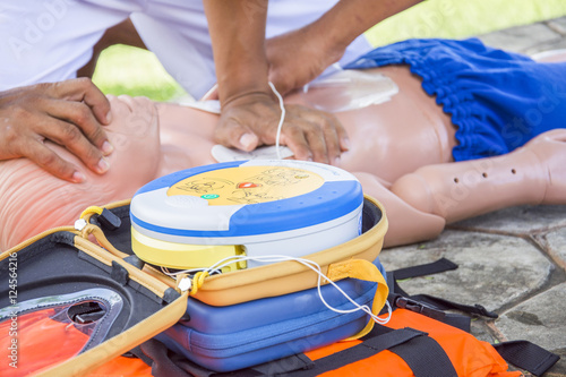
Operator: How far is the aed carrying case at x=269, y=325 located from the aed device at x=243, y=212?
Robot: 0.094 metres.
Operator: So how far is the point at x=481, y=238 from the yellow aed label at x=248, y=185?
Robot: 0.401 metres.
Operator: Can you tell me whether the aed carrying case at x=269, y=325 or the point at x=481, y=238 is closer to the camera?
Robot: The aed carrying case at x=269, y=325.
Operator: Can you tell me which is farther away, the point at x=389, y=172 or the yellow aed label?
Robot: The point at x=389, y=172.
